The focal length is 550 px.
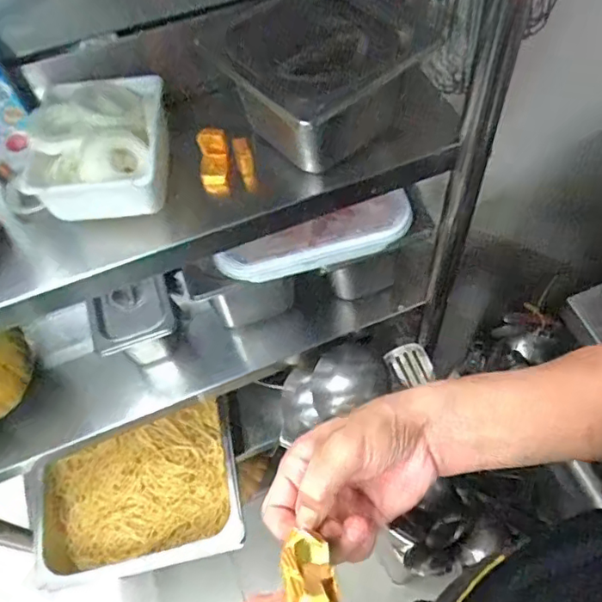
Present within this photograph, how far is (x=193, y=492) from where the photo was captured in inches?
38.93

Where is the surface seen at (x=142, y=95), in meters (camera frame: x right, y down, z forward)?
(-0.151, -0.197, 0.540)

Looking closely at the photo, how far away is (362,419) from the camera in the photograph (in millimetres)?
353

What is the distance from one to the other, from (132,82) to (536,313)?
0.92 meters

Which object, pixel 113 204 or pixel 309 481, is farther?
pixel 113 204

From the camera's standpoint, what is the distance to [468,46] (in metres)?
0.60

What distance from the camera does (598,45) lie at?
774 millimetres

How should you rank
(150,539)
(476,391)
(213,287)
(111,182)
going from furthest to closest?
1. (150,539)
2. (213,287)
3. (111,182)
4. (476,391)

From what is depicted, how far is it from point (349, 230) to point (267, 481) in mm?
854

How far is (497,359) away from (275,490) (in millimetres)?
891

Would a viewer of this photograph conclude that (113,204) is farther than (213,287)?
No

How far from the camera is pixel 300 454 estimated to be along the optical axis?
378mm

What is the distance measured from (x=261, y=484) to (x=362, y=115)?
3.153 feet

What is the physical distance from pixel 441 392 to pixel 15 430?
70.2 cm

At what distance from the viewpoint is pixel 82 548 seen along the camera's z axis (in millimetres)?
974

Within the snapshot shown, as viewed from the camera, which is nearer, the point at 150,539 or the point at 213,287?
the point at 213,287

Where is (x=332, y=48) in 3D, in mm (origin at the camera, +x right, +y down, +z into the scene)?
(32, -253, 556)

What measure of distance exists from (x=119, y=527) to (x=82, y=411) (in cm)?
23.0

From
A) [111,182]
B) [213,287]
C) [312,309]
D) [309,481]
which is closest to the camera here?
[309,481]

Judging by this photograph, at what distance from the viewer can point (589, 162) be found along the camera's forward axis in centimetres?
109.8

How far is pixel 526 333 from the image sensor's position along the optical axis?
113.8cm

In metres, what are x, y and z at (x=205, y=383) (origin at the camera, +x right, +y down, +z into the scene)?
(-0.149, 0.129, 0.877)

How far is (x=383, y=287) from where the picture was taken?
862 mm
